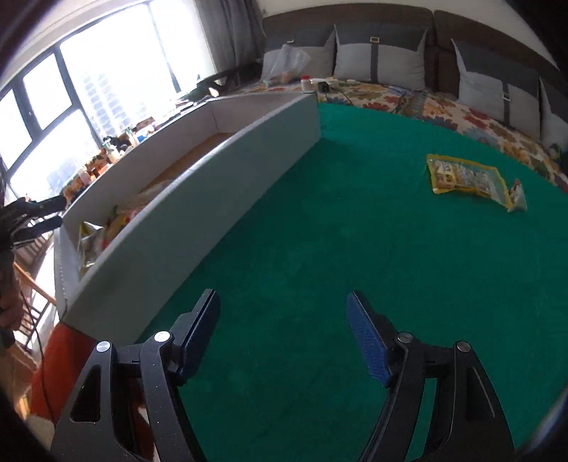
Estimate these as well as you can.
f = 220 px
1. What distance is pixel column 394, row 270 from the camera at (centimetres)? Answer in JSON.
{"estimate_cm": 19.5}
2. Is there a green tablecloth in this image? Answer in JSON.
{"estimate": true}
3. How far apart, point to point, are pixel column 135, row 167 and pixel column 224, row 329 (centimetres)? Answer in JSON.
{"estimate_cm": 41.4}
